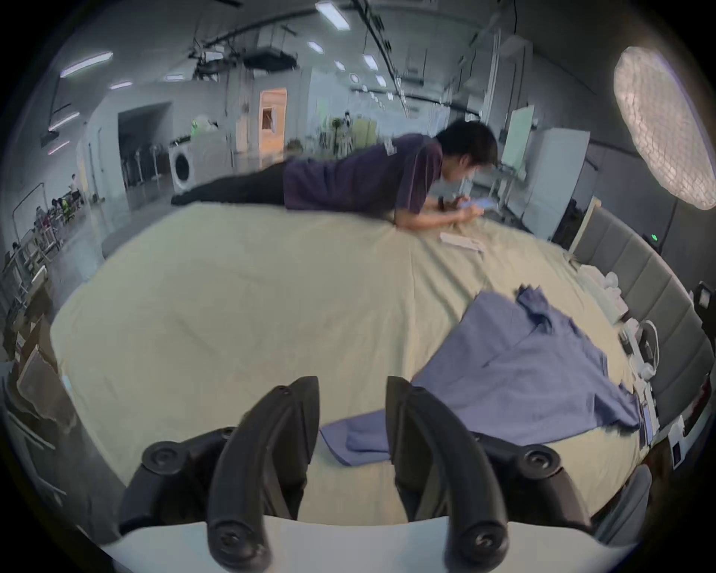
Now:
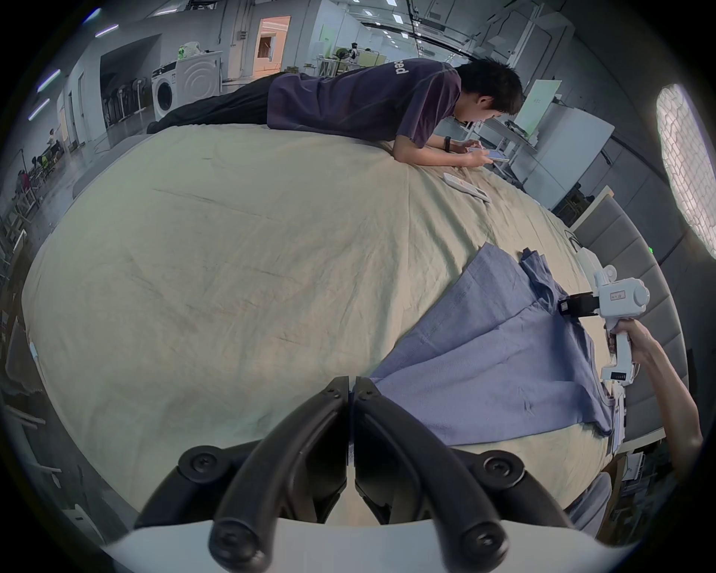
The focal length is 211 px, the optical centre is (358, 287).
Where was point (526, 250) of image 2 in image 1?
[521, 286]
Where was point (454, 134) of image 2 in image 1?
[447, 191]
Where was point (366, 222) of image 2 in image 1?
[378, 290]
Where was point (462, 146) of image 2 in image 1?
[455, 201]
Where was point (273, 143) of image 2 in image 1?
[293, 224]
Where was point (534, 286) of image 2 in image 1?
[532, 316]
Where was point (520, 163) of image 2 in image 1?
[515, 199]
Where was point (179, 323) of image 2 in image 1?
[236, 374]
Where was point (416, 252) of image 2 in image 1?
[421, 309]
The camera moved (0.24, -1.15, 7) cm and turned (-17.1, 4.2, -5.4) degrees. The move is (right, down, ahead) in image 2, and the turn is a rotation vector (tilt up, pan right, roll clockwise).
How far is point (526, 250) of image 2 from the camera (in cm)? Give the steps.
In image 1: (521, 286)
Lens distortion: too large to triangulate
Estimated depth: about 37.7 cm
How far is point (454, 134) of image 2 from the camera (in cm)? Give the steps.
In image 1: (447, 191)
Lens distortion: too large to triangulate
Estimated depth: about 305.0 cm
